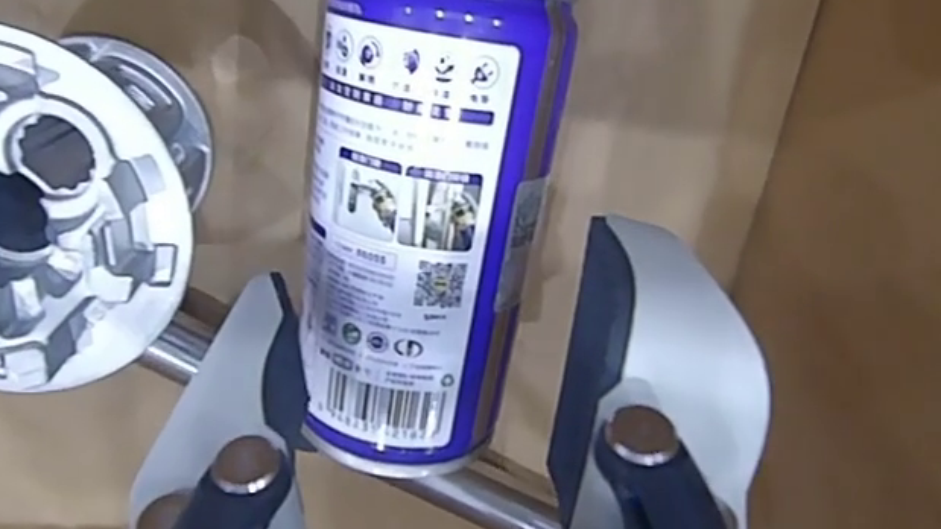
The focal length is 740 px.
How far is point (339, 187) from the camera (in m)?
0.123
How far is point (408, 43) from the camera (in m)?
0.110
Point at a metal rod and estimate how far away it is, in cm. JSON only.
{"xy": [476, 496], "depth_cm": 18.2}
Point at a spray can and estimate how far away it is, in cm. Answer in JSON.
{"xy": [449, 28], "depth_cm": 10.8}
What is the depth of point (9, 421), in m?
0.180
